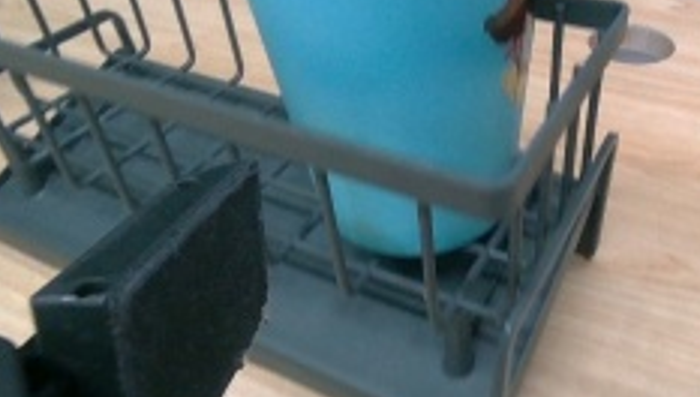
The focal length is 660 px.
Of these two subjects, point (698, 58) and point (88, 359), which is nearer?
point (88, 359)

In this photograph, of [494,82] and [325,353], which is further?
[325,353]

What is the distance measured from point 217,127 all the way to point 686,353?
6.25 inches

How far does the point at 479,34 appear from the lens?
0.137m

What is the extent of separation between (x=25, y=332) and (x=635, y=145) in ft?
0.823

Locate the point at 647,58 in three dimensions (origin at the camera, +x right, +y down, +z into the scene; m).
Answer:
(0.165, -0.078, 0.339)

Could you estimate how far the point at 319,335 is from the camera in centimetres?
20.8

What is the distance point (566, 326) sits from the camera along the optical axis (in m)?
0.214

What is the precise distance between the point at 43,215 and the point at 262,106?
91 mm

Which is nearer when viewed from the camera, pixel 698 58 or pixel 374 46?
pixel 374 46

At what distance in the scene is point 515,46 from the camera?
151 millimetres

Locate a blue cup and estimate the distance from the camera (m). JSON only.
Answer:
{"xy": [392, 19], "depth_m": 0.129}

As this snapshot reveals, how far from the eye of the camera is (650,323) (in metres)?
0.209

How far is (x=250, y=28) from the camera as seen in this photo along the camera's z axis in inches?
16.45

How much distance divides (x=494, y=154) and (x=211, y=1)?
342 mm

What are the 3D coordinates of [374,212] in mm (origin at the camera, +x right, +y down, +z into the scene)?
(7, 3, 179)

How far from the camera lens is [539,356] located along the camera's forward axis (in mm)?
207

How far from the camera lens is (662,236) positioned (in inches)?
9.37
